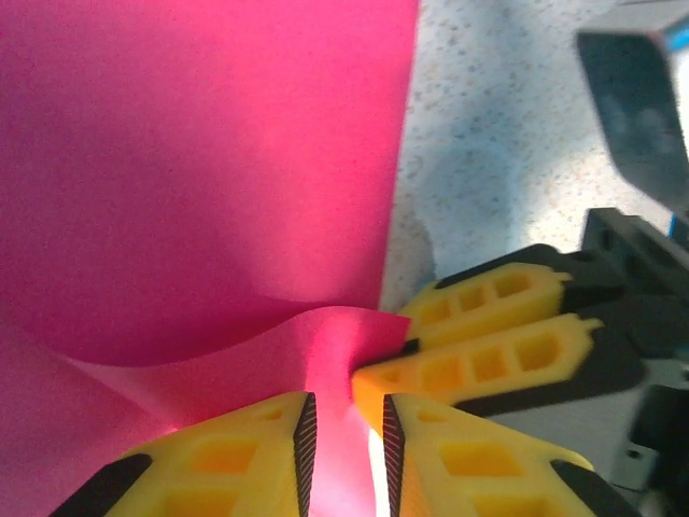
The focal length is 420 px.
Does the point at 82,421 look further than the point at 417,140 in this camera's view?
No

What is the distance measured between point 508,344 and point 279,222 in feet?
0.208

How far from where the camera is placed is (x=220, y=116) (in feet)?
0.285

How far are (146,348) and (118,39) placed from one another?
0.190 ft

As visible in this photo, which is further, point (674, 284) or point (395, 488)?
point (674, 284)

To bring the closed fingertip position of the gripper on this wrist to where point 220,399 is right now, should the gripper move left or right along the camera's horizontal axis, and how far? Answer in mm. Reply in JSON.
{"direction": "left", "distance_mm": 29}

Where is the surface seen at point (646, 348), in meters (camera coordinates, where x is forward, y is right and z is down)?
(0.084, 0.061, 0.018)

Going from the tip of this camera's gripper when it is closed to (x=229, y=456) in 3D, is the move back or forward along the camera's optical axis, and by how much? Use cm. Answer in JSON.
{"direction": "back", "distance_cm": 2.4}

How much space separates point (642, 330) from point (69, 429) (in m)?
0.117

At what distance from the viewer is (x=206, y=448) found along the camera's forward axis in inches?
2.66

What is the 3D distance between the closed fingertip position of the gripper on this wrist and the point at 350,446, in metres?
0.052

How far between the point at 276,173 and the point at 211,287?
0.030m

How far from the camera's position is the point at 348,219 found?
11.8 centimetres

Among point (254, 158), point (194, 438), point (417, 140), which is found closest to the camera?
point (194, 438)

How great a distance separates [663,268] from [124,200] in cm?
12.6

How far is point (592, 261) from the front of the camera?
0.122m

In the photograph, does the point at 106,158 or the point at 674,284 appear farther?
the point at 674,284

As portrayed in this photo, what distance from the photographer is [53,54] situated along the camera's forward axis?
0.066 m

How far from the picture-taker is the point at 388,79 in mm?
117

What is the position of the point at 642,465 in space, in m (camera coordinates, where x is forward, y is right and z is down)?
(0.094, 0.068, 0.047)

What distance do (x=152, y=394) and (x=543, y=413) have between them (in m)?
0.080

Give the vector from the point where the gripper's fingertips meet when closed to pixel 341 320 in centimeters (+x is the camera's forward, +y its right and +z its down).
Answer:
(2.3, -0.2, -1.7)

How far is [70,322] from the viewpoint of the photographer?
0.075m

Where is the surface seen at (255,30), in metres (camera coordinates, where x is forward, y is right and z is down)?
(0.088, -0.019, -0.048)

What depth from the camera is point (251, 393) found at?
0.098m

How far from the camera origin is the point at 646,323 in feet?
0.293

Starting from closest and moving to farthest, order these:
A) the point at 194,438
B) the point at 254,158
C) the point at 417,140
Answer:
the point at 194,438 < the point at 254,158 < the point at 417,140
